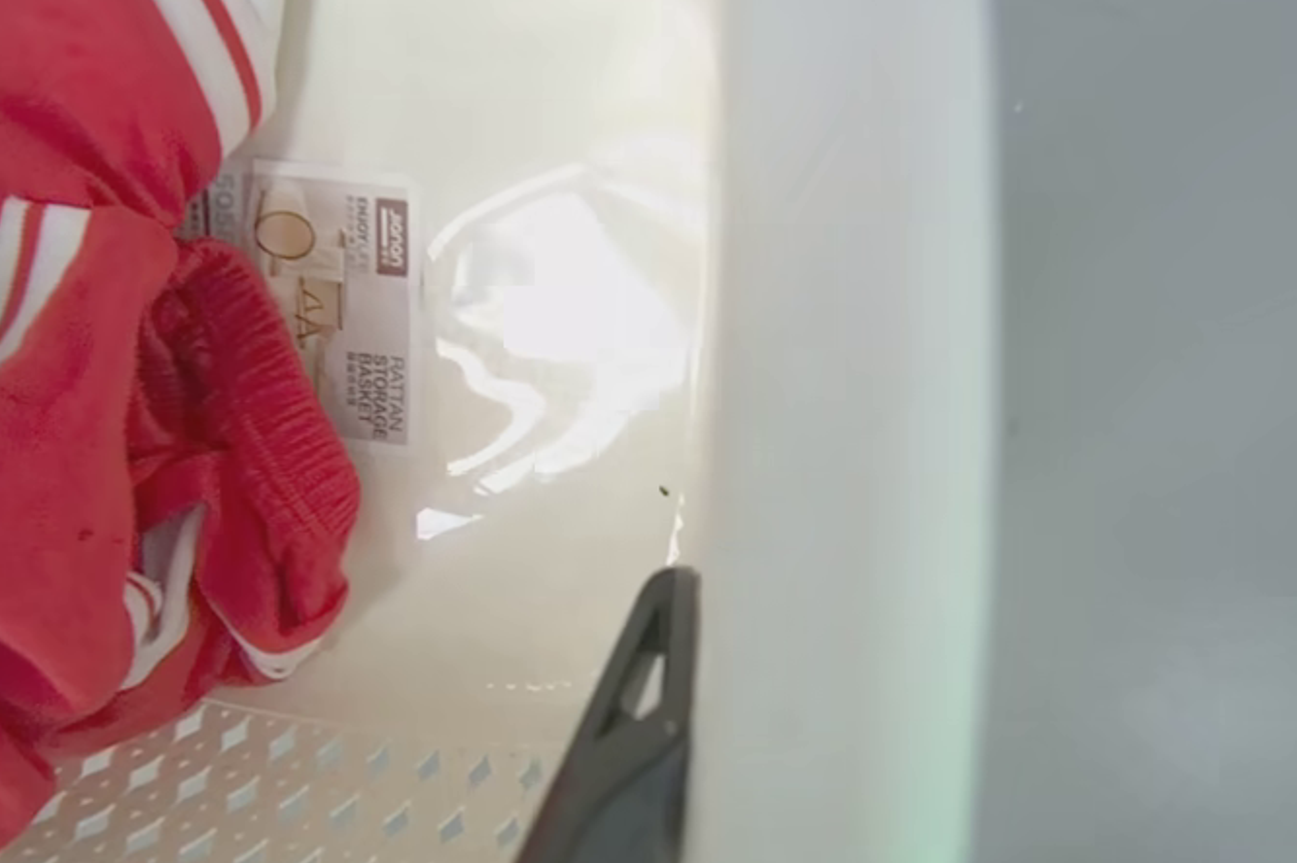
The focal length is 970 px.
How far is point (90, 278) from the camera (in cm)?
17.6
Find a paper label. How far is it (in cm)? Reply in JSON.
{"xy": [310, 222], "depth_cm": 21.3}
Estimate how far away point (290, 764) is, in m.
0.215
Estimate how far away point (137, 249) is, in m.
0.181
